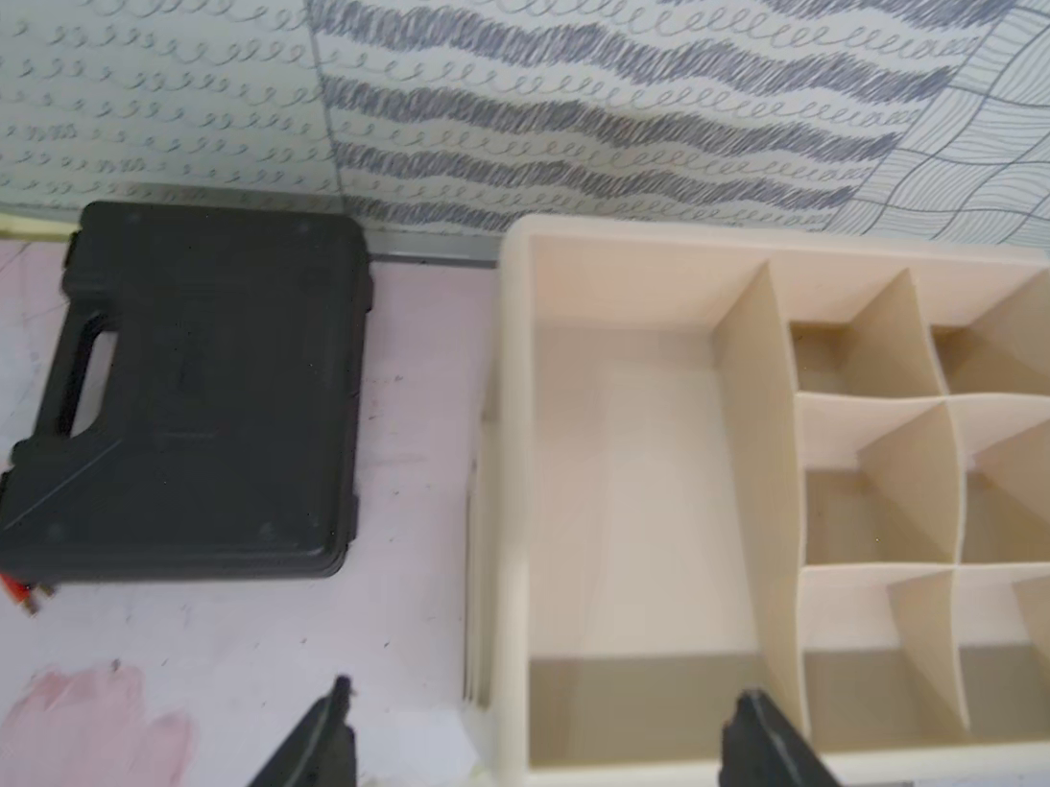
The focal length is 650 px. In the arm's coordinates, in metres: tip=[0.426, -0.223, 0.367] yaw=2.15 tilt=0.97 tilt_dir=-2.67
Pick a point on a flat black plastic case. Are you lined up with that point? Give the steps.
Flat black plastic case: at (189, 394)
Spot straight below the gripper: (488, 732)
Gap right in the picture ≈ -0.172 m
Gap up in the picture ≈ 0.171 m
Picture right, in the arm's axes = (cos(yaw), sin(yaw)) = (cos(2.15), sin(2.15)) = (-0.547, 0.837)
Picture up, in the arm's axes = (-sin(yaw), cos(yaw)) = (-0.837, -0.547)
Move = gap right · picture right + gap up · picture up = -0.172 · (-0.547, 0.837) + 0.171 · (-0.837, -0.547) = (-0.049, -0.238) m
Goal = tip + move = (0.426, -0.223) + (-0.049, -0.238) = (0.377, -0.461) m
Distance to move = √((-0.049)² + (-0.238)²) = 0.243 m
Lined up (within 0.02 m)? 0.243 ≥ 0.02, so no
